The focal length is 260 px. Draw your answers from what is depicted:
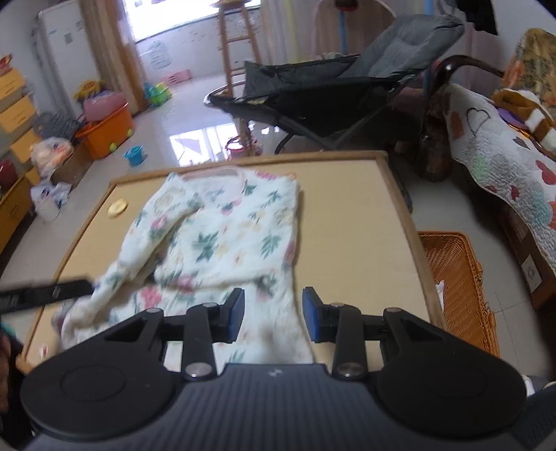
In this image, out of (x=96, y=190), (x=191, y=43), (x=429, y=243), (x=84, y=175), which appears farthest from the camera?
(x=191, y=43)

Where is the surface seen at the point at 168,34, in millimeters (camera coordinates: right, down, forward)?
(-1656, -3101, 2884)

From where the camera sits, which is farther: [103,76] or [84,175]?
[103,76]

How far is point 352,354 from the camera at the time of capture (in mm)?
62

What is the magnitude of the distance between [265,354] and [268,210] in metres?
0.143

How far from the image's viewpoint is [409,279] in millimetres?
218

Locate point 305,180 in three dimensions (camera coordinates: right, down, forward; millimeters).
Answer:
(42, -71, 342)

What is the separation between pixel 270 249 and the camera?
9.38 inches

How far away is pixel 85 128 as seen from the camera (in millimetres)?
1608

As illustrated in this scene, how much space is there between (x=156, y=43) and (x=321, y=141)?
4.084 meters

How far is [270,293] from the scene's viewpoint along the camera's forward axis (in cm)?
21.6

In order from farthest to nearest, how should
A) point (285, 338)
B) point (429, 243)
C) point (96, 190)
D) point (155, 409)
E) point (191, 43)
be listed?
point (191, 43) → point (96, 190) → point (429, 243) → point (285, 338) → point (155, 409)

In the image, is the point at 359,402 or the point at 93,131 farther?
the point at 93,131

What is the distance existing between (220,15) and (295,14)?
26.92 inches

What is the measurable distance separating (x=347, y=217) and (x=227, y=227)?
135mm

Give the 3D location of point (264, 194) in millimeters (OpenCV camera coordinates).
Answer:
(-11, -44, 288)

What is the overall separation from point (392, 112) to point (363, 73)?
0.304 m

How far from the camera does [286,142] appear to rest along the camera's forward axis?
123.6 centimetres

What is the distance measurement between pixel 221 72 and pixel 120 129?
6.629ft

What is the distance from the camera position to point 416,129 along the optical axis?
106.1cm

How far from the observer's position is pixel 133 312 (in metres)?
0.225

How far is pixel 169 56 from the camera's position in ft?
10.342

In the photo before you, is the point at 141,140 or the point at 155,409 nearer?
the point at 155,409
